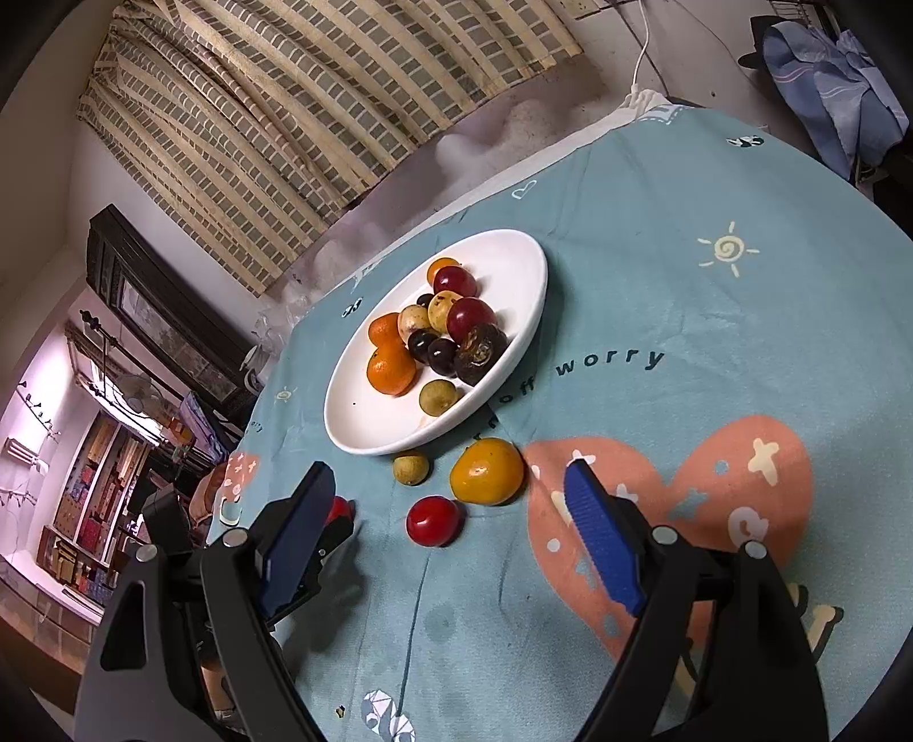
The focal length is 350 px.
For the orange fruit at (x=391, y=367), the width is 4 centimeters.
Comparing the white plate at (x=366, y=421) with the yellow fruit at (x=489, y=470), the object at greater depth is the white plate.
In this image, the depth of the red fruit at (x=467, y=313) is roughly 26 centimeters.
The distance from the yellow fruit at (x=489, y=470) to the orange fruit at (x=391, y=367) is 15 centimeters.
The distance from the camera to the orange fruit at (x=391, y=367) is 30 centimeters.
